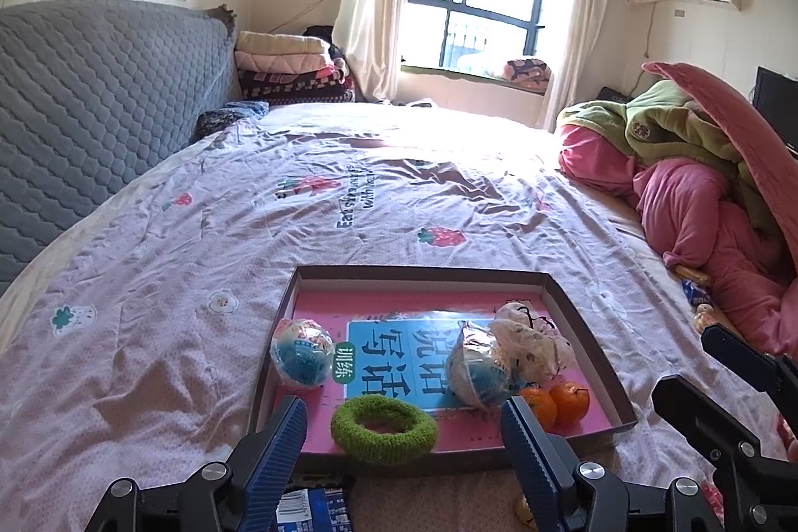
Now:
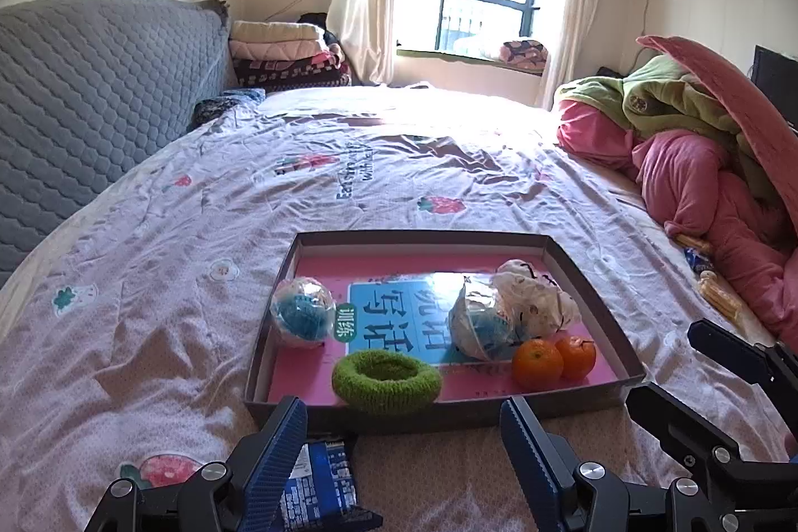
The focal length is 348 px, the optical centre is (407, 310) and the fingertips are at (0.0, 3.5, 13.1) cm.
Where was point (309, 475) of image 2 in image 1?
[308, 520]
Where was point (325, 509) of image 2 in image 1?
out of view
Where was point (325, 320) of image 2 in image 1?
[324, 364]
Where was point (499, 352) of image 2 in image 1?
[495, 400]
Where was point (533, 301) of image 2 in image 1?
[530, 349]
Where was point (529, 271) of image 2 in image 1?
[527, 316]
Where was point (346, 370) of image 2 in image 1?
[345, 420]
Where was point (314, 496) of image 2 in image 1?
out of view
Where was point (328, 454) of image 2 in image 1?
[327, 500]
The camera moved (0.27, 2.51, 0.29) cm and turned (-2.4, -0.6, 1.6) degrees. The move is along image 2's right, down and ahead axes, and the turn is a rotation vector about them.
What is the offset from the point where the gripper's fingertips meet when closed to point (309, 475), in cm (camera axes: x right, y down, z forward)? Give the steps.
In image 1: (308, 520)
Lens distortion: too large to triangulate
Estimated depth: about 17.6 cm
Right of the camera: about -5.6 cm
Down from the camera: about 9.4 cm
Offset = (right, down, depth) - fingertips = (-5.6, 9.4, 17.6) - (0.0, 3.5, 13.1) = (-5.6, 5.9, 4.5) cm
Between the fingers? no
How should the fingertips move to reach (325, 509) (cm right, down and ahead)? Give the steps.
In image 1: out of view, so can't triangulate
Estimated depth: about 16.0 cm
Right of the camera: about -4.4 cm
Down from the camera: about 10.6 cm
Offset = (right, down, depth) - fingertips = (-4.4, 10.6, 16.0) - (0.0, 3.5, 13.1) = (-4.4, 7.1, 2.9) cm
Between the fingers? no
